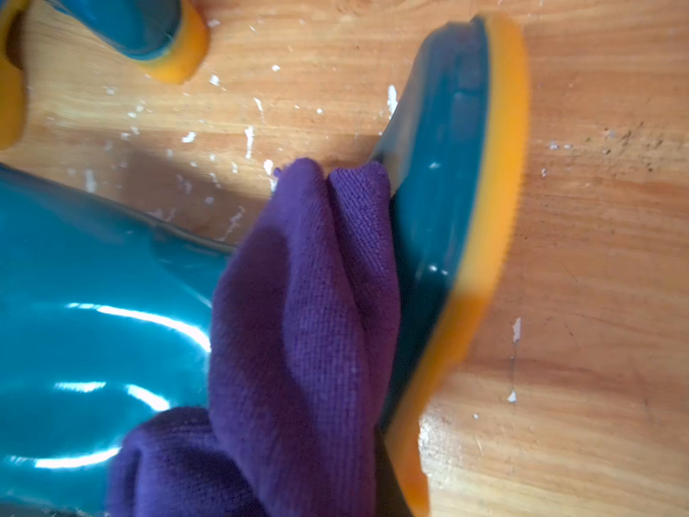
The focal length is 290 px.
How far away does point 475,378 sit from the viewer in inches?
6.31

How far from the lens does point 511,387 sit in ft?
0.510

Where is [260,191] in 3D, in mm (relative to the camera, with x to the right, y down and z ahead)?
(-58, -43, 202)

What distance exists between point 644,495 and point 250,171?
0.275m

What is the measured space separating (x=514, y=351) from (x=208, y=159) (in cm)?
23.2

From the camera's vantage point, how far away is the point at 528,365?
6.06 inches

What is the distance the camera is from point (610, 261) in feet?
0.482

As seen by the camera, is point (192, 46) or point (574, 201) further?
point (192, 46)

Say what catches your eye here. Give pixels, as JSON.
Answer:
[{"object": "purple cloth", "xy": [299, 335]}]

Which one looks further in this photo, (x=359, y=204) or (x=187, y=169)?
(x=187, y=169)

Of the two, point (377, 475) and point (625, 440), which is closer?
point (377, 475)

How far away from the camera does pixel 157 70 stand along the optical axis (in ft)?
0.685

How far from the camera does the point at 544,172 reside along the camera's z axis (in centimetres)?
15.7

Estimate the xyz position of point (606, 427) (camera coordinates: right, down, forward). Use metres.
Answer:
(0.131, 0.079, 0.144)

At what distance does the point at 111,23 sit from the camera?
173 mm

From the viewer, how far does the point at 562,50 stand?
158 millimetres

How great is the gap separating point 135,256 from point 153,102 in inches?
6.26

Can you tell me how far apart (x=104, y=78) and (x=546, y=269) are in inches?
14.13
